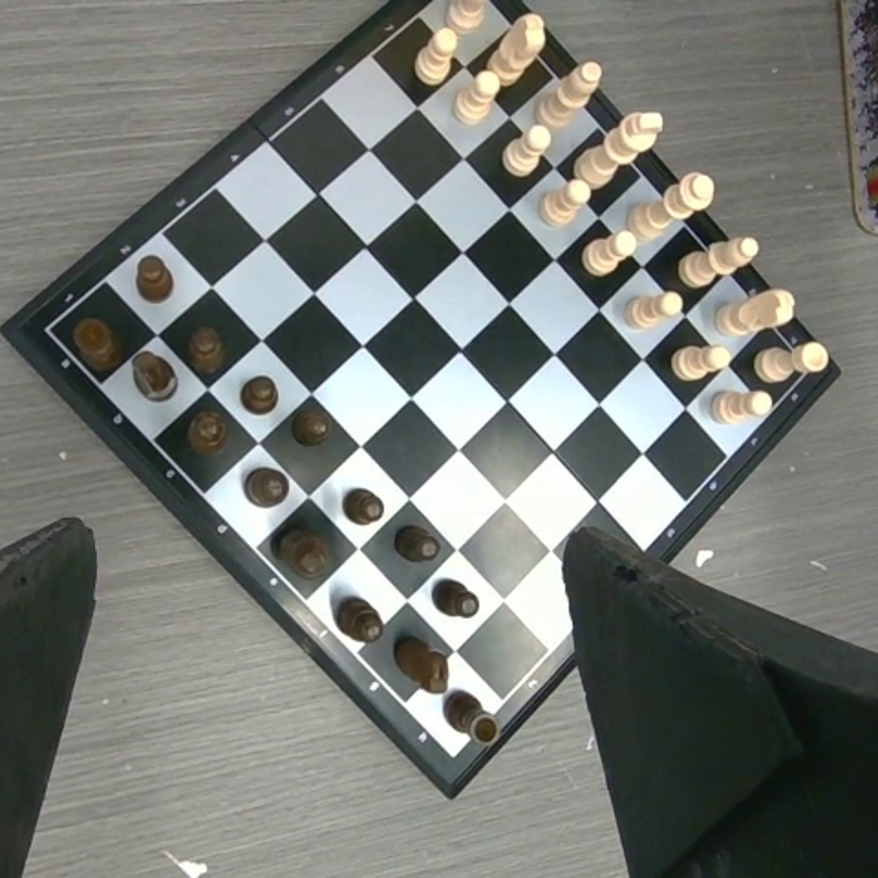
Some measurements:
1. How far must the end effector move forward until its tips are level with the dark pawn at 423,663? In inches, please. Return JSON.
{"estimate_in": 2.2}
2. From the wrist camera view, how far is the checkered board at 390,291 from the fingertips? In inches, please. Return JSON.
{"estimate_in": 8.8}
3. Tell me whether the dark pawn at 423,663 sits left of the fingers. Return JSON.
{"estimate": false}
